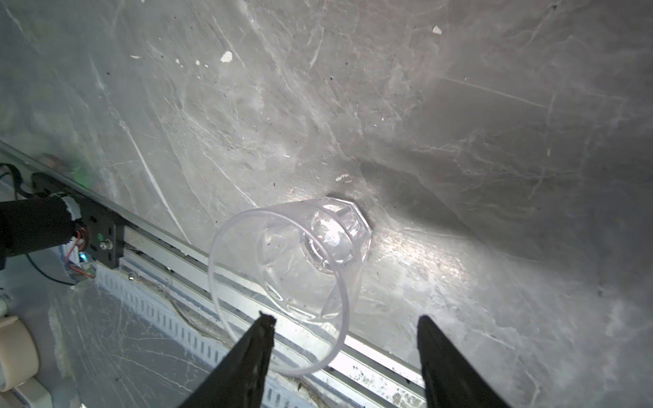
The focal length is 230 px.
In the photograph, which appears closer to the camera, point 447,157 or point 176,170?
point 447,157

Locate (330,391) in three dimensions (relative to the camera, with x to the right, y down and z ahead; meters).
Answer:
(-0.011, 0.178, 0.223)

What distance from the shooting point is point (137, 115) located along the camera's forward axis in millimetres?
258

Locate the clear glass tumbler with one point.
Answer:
(293,264)

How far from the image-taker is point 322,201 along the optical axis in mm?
196

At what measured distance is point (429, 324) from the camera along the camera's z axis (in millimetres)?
84

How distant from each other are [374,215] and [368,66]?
0.342ft

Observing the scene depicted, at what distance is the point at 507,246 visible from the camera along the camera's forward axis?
155 mm

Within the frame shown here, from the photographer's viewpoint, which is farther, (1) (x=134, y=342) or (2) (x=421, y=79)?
(1) (x=134, y=342)

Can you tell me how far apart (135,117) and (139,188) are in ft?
0.258

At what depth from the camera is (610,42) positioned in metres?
0.123

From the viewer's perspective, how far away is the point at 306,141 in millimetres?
193

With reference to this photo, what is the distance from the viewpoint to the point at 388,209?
179mm

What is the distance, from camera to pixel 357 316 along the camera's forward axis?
202 millimetres

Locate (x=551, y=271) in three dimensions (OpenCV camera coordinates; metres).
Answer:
(0.136, 0.046, 0.149)

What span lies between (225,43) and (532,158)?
0.837 ft

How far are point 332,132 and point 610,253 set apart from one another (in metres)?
0.193

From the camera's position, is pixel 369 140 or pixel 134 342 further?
pixel 134 342
